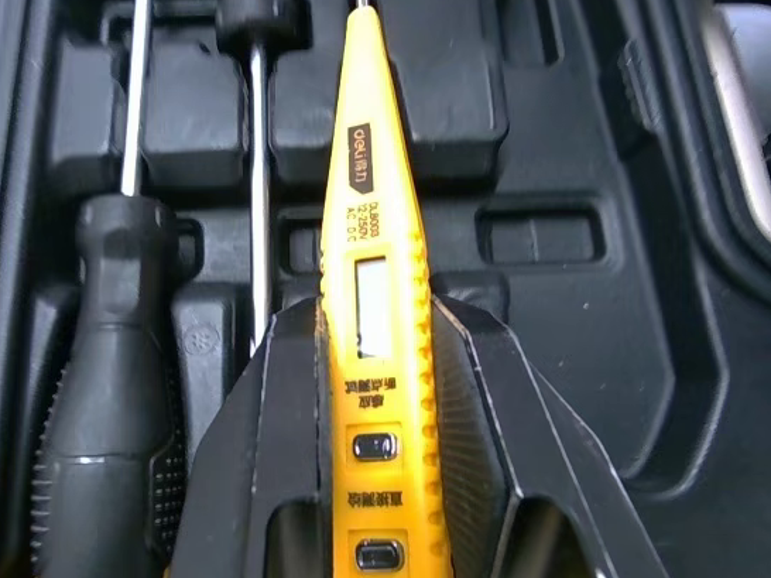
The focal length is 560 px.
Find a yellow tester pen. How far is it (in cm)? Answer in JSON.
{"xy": [391, 547], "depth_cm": 8.1}
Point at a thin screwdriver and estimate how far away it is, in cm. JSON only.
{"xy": [256, 10], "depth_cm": 11.6}
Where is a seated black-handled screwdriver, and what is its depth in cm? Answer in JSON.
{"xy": [109, 478], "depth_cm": 8.5}
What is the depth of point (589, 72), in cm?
13.1
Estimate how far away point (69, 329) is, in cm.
10.4
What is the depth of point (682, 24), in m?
0.119
